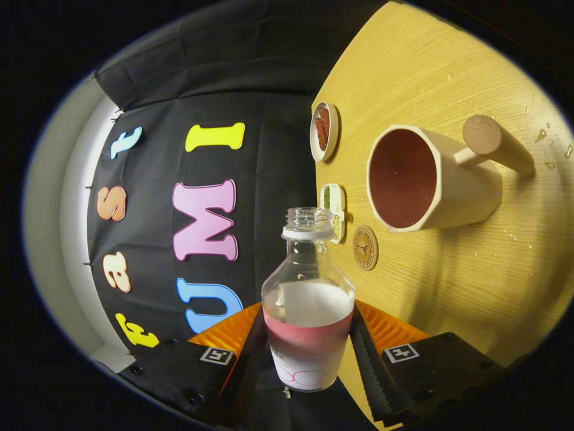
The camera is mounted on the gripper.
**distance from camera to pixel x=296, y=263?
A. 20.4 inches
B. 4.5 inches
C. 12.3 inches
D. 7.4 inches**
B. 4.5 inches

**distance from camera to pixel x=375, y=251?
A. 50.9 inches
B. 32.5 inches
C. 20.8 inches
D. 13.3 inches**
D. 13.3 inches

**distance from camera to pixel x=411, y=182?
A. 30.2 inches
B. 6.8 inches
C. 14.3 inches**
B. 6.8 inches

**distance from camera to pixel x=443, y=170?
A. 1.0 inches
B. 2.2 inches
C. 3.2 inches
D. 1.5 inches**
C. 3.2 inches

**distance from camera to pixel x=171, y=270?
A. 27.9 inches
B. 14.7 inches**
A. 27.9 inches

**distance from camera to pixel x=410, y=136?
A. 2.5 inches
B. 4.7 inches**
B. 4.7 inches

